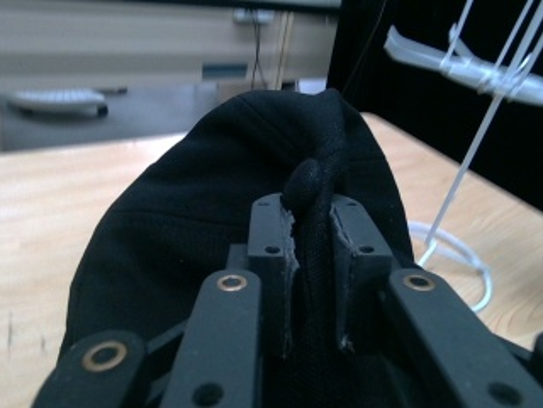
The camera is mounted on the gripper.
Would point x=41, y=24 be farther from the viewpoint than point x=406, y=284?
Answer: yep
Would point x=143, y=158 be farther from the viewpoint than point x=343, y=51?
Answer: nope
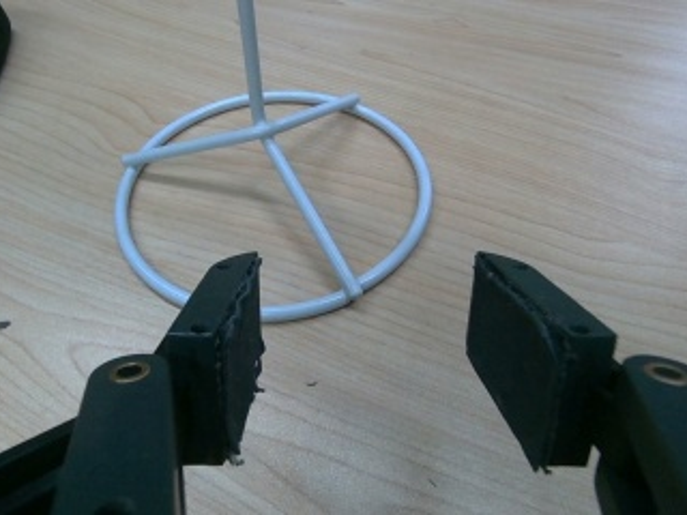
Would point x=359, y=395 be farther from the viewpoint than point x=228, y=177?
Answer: nope
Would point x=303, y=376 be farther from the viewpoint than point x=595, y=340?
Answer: yep
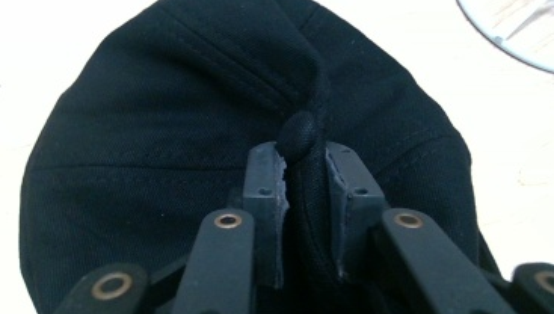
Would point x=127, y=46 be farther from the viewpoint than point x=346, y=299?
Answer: yep
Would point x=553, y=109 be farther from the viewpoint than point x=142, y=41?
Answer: yep
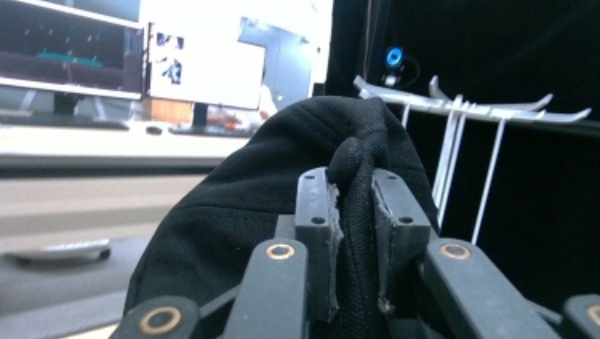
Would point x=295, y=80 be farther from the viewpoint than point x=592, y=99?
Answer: yep
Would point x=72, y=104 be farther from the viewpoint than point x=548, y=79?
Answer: yep
